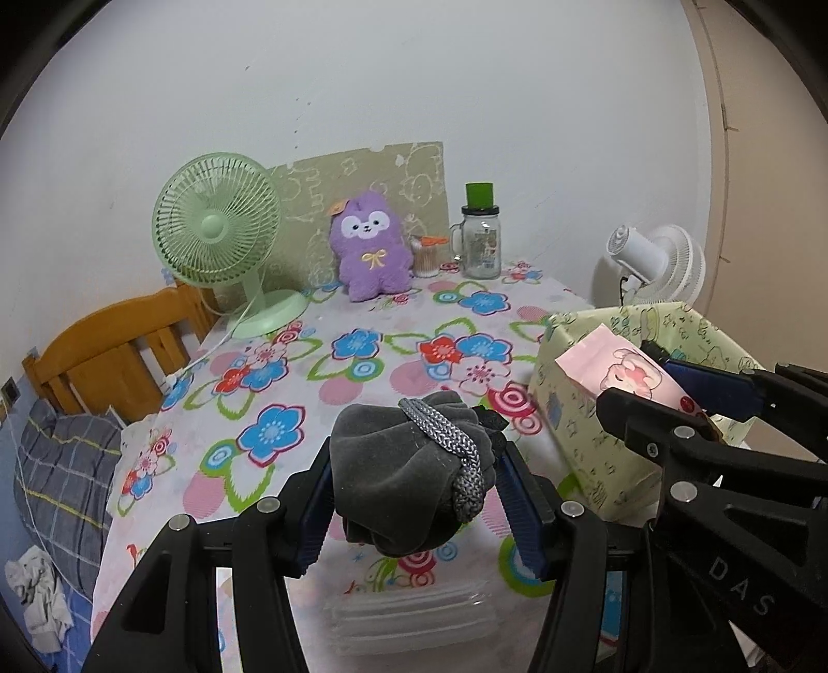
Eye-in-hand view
Trimming the picture strip by strip from its top, does the grey pouch survive longer than the green desk fan? Answer: yes
The green desk fan would end up on which side, left or right, if the picture were turned through 360°? Answer: left
Which direction would be a mistaken instruction for sliding from the green desk fan over to the plush toy in this image, right or left? Answer: left
Pulled directly away from the camera, would the green desk fan lead the way ahead of the plush toy? Answer: no
If an ultrasonic sensor beside the lens pinged both, which echo would return first: the green desk fan or the grey pouch? Answer: the grey pouch
If an ultrasonic sensor beside the lens pinged both, which echo would return first: the grey pouch or the plush toy? Answer: the grey pouch
